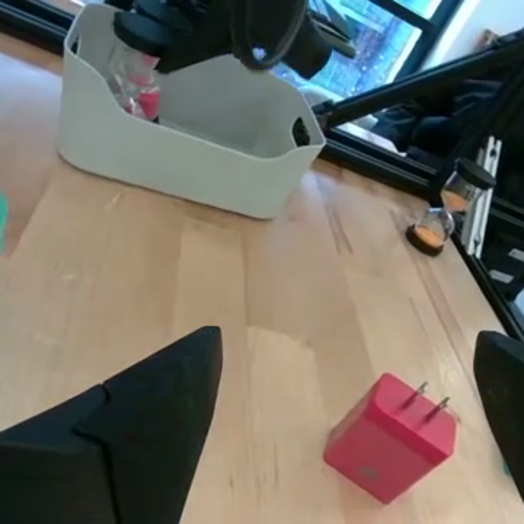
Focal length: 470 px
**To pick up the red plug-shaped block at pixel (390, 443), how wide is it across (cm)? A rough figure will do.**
6

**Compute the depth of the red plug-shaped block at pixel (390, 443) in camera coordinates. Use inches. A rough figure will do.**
9

